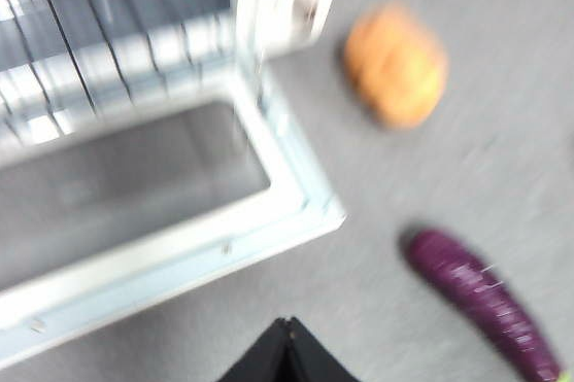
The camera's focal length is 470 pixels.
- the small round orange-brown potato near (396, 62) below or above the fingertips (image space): Above.
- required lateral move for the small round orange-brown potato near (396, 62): Right.
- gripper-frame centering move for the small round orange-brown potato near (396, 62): Right: 8.5 cm / up: 7.2 cm.
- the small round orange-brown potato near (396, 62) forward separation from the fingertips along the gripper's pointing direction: 28.5 cm.
